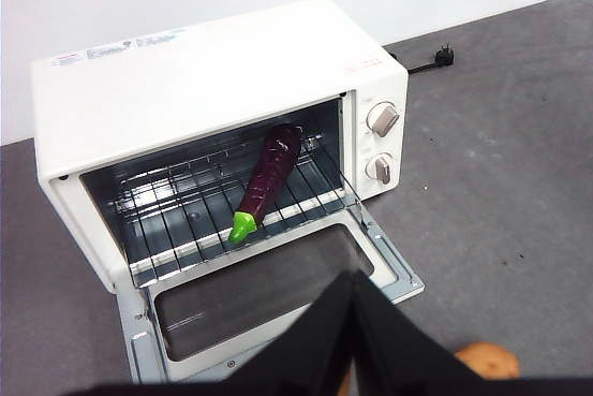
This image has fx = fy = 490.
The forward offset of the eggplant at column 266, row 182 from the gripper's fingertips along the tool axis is 15.4 inches.
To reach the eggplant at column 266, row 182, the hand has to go left.
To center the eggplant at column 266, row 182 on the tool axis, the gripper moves 3.7 inches to the left and 4.3 inches down.
